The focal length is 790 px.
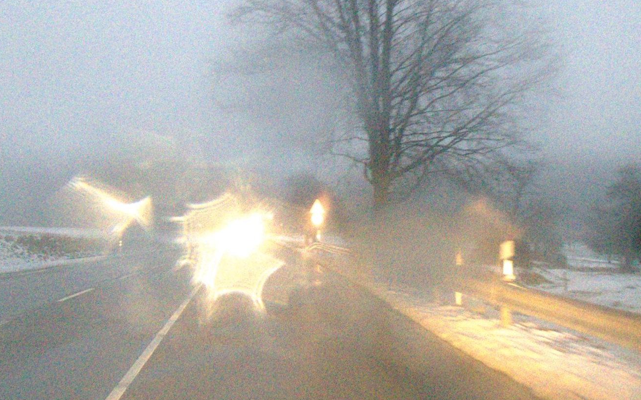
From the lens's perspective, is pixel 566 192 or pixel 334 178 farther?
pixel 334 178

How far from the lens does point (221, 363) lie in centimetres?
879

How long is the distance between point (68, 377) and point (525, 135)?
843 inches

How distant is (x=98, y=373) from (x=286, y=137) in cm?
2514

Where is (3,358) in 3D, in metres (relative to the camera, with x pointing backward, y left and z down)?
(-9.32, 3.72, 1.77)

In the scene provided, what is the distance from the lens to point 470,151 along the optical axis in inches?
1011

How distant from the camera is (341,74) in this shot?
2690 cm

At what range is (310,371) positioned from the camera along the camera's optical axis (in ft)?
26.8

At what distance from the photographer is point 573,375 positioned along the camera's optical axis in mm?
7153

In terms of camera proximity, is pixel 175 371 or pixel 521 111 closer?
pixel 175 371

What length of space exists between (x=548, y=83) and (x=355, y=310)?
684 inches

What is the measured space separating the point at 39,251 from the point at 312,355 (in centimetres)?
3504

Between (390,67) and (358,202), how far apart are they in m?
17.5

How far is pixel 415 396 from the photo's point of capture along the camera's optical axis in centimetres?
703

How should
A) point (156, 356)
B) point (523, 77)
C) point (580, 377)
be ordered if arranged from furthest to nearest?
1. point (523, 77)
2. point (156, 356)
3. point (580, 377)

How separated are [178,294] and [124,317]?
13.6 ft

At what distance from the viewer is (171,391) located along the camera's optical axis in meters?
7.49

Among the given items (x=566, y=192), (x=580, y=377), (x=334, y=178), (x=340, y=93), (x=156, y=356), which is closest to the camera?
(x=580, y=377)

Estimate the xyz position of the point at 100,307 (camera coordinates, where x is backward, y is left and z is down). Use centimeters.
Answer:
(-1456, 404, 188)

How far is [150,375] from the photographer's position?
26.6 feet

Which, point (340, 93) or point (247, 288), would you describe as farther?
point (340, 93)

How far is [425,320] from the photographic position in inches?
477

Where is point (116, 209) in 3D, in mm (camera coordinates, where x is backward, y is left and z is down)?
(-44403, 11403, 530)
